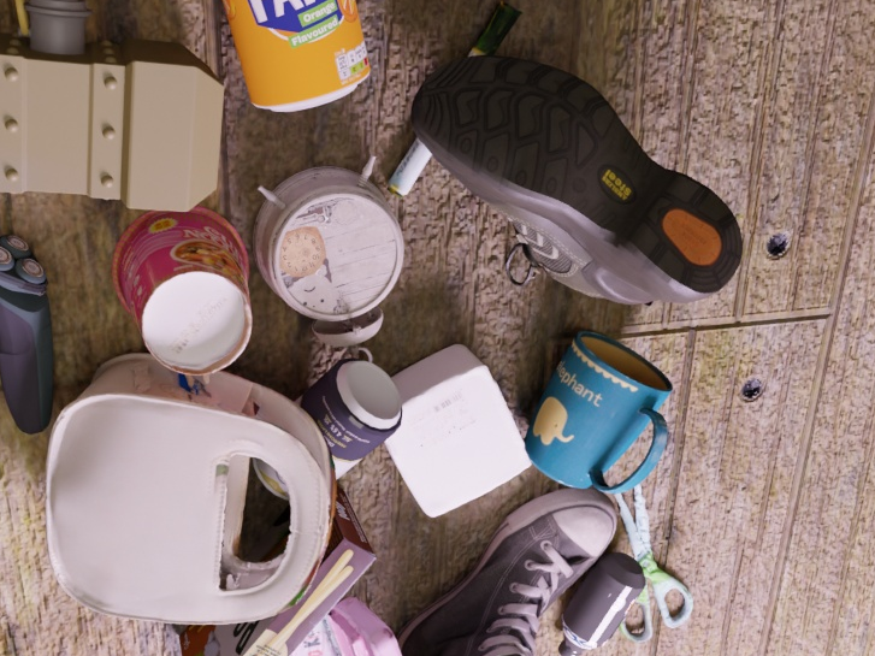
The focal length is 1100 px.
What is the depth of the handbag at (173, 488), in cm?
79.4
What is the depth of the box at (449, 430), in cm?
86.2
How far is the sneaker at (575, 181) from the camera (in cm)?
77.1
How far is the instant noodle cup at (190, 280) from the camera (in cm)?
73.6
